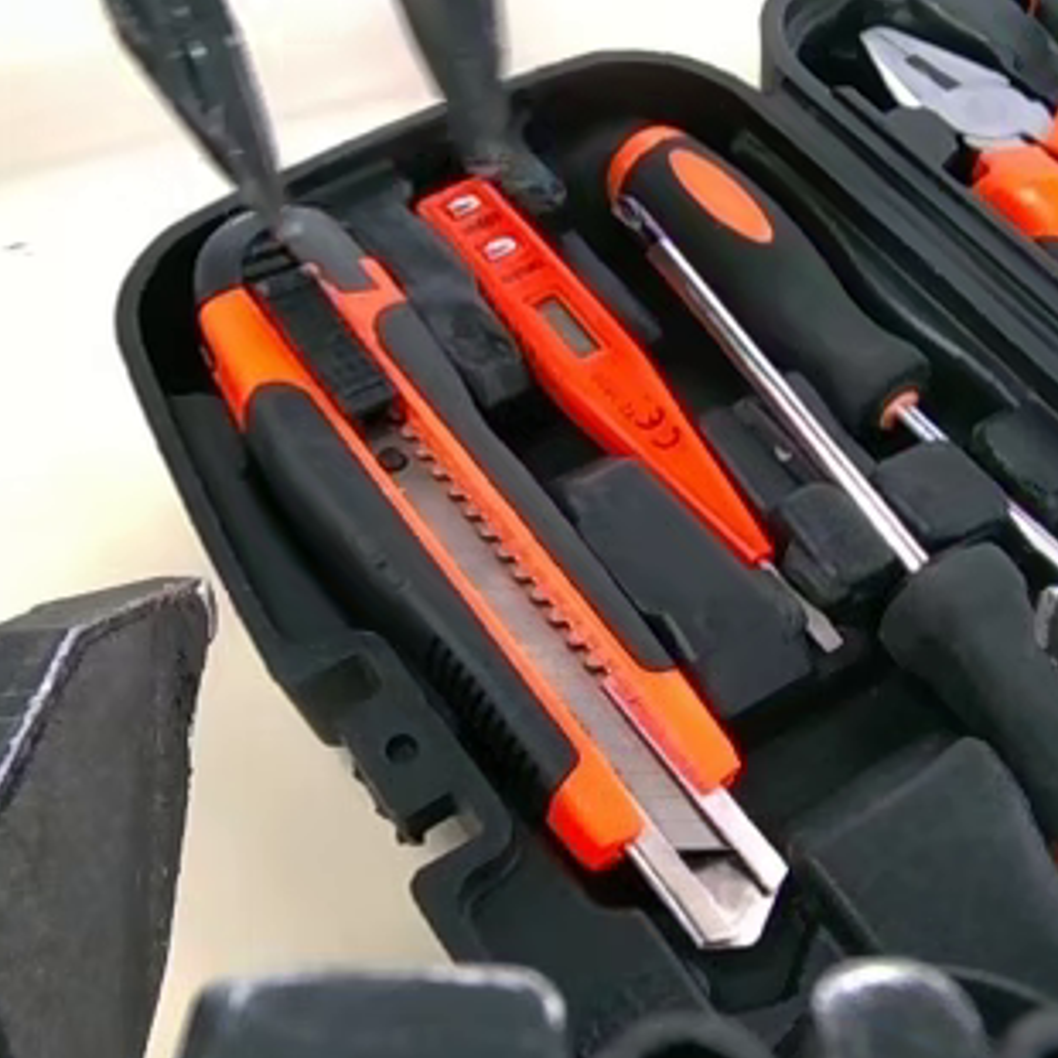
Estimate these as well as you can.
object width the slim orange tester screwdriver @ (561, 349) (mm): 18
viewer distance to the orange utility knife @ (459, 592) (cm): 21
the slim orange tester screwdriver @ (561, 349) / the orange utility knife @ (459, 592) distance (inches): 2
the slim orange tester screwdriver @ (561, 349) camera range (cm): 25
